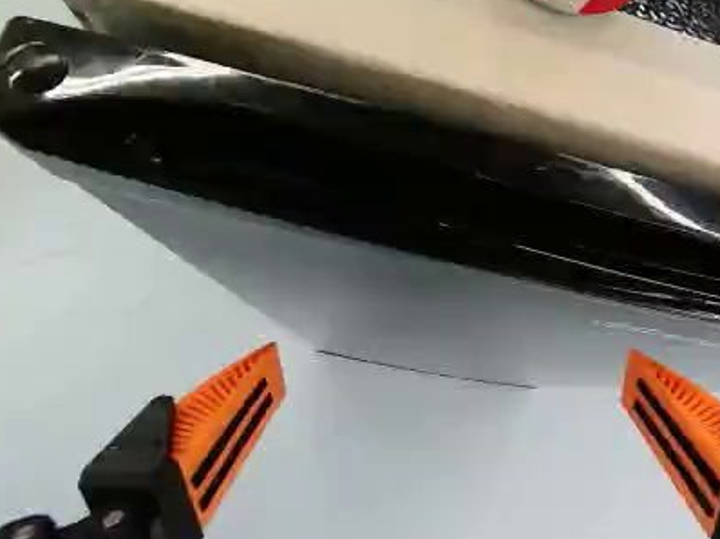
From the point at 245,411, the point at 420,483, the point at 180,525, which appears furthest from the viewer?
the point at 420,483

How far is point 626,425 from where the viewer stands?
85.2cm

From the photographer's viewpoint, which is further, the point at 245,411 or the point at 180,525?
the point at 245,411

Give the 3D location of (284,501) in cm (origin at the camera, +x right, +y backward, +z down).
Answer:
(-13.2, -84.4, 42.9)

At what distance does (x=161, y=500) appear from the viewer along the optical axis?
0.401 feet

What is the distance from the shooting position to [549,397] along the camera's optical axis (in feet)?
2.867

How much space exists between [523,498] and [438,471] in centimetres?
18.4

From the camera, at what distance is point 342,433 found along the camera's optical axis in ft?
2.864

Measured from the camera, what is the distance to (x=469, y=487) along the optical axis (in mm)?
832

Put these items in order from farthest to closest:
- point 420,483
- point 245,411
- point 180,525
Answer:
point 420,483, point 245,411, point 180,525

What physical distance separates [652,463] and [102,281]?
1192 mm

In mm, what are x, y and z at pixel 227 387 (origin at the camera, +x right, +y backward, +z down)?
(-43, -159, 40)

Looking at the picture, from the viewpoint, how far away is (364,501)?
835 millimetres

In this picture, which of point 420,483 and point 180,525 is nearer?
point 180,525

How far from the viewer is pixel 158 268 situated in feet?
3.153

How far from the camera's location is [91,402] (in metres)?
0.897

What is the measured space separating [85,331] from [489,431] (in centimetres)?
79.7

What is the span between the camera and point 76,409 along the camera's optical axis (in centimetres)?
89.5

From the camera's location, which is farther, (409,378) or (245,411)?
(409,378)

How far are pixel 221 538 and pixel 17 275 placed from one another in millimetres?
621

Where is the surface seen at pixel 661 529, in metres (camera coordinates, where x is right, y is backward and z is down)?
(0.626, -0.793, 0.552)

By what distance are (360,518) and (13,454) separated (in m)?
0.610

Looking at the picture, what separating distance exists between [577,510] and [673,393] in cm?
89.1
